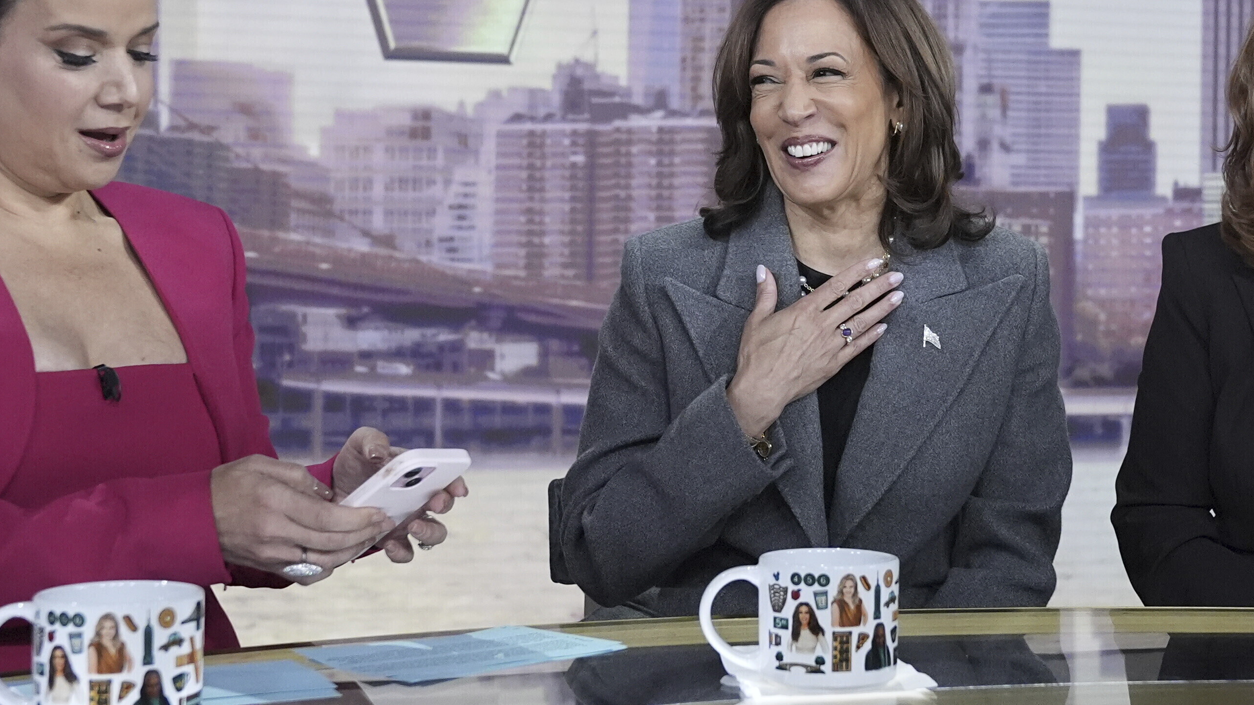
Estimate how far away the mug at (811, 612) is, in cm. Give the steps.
Edge pixels: (699, 620), (897, 620)
Actual size ≈ 12.6 cm
Apparent size = 897 − 699 = 198 px
Focal length ≈ 2110 px
Depth = focal length × actual size / apparent size = 2110 × 12.6 / 198 = 134.3 cm
